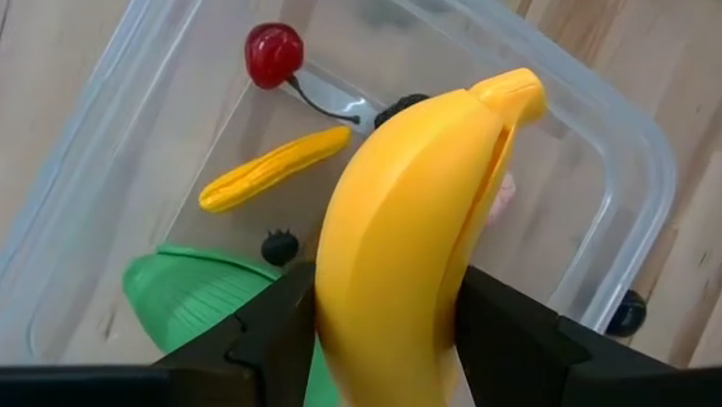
From the look of it, the surface at (x=408, y=357) is 8.6 centimeters from the camera.
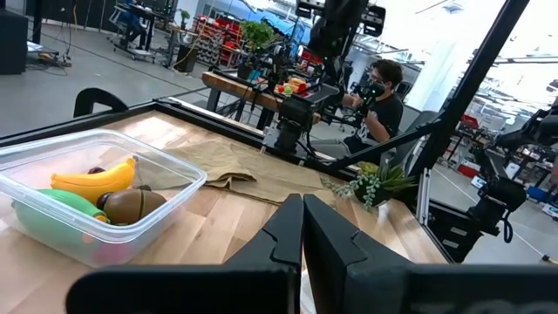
From the look of it, the surface at (x=45, y=105) is 247.9 centimeters from the camera.
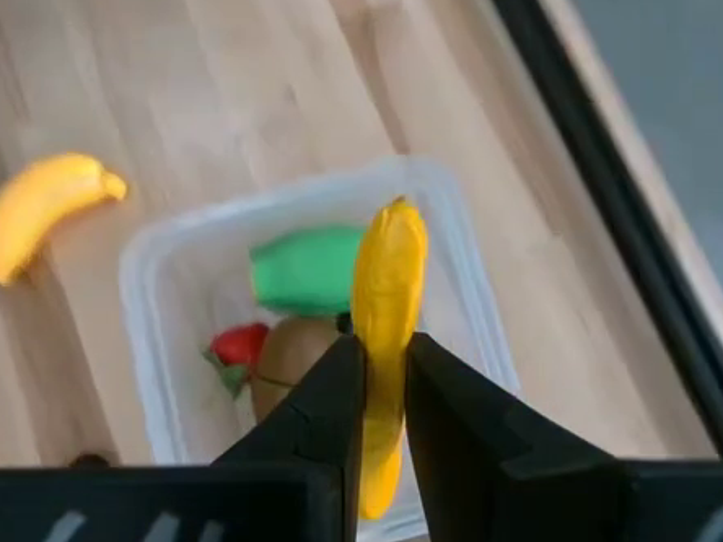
From the look of it, the surface at (x=512, y=222) is 32.0 centimeters from the camera.
